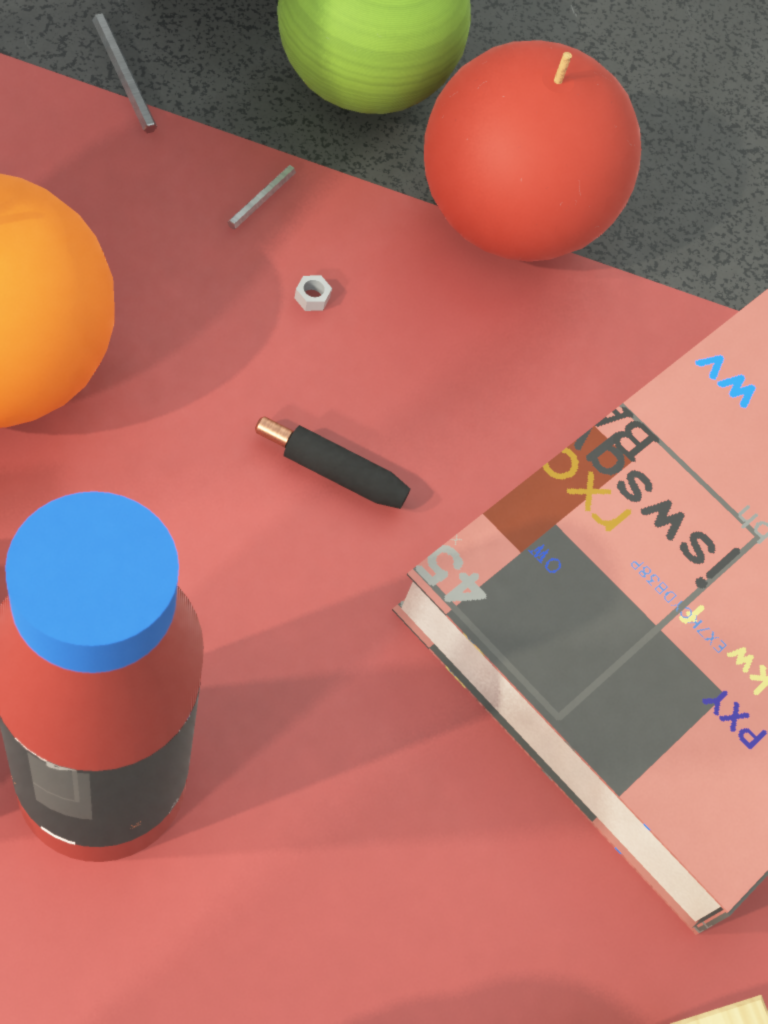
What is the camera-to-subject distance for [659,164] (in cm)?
49.3

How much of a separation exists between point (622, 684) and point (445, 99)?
0.18 metres

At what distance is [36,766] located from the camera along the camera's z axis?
296mm

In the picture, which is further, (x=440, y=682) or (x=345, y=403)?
(x=345, y=403)

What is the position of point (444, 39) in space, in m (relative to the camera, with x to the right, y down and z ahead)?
(0.019, -0.147, 0.447)

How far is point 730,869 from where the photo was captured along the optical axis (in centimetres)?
35.5

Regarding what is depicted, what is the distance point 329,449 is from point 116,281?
3.45 inches

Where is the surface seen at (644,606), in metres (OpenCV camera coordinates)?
(0.070, 0.025, 0.385)

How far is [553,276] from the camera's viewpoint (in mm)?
462

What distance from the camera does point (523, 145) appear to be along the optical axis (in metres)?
0.41

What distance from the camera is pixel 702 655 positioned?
0.38m

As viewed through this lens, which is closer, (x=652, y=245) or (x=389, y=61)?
(x=389, y=61)

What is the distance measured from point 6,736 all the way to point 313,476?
0.467 ft

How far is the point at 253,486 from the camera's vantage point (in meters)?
0.41

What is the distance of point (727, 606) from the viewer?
38.9cm

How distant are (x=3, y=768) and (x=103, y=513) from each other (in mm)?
130
